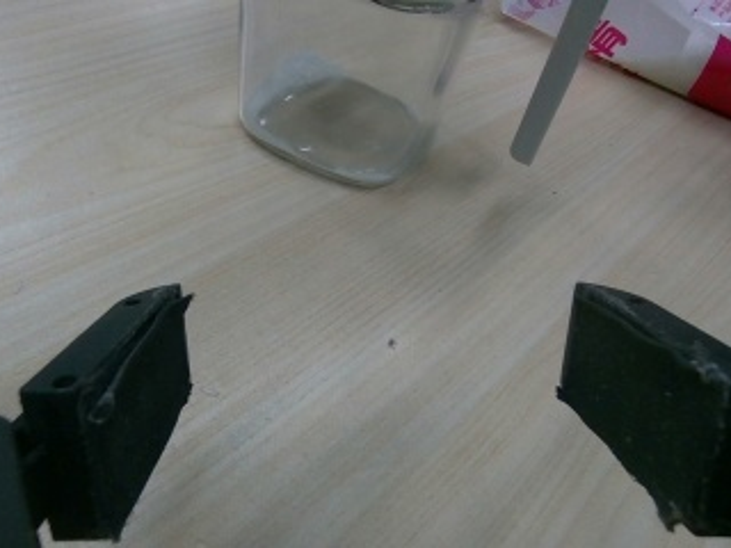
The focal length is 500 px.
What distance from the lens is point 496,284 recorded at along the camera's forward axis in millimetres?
167

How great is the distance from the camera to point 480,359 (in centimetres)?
14.7

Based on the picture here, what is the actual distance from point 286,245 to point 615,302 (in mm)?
100

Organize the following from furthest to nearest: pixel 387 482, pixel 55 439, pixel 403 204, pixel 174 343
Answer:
pixel 403 204 → pixel 387 482 → pixel 174 343 → pixel 55 439

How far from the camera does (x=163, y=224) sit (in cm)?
15.4

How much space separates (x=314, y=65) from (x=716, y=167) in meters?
0.203

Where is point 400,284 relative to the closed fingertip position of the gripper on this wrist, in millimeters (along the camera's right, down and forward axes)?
(8, -4, 44)

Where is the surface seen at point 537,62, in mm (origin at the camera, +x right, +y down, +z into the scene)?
(94, -116, 276)

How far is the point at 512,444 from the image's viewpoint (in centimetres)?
13.2

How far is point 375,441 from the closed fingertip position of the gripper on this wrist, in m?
0.036

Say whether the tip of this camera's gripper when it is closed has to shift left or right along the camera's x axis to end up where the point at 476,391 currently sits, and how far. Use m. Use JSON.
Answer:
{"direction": "right", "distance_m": 0.027}

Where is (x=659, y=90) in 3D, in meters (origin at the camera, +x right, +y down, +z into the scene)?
(0.163, -0.102, 0.283)

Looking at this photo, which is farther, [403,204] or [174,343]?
[403,204]

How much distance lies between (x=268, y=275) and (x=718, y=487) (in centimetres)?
11.6

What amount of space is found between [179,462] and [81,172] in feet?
0.350

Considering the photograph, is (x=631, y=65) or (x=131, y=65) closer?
(x=131, y=65)

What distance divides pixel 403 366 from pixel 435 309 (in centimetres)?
2.4

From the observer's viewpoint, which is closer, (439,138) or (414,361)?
(414,361)

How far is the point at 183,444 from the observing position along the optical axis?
0.374 feet

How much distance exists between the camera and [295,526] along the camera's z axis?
10.9 centimetres

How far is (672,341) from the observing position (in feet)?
0.240

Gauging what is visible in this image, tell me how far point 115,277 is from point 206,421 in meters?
0.052

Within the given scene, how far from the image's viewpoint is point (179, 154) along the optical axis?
17.7 cm

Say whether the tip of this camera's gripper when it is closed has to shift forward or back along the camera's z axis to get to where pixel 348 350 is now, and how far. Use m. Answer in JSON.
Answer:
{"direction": "forward", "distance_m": 0.025}

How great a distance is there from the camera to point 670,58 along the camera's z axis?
26.4 cm

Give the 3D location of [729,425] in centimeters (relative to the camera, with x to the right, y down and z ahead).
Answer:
(4.5, 1.9, 6.3)

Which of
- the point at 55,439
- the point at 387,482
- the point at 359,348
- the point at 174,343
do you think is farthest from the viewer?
the point at 359,348
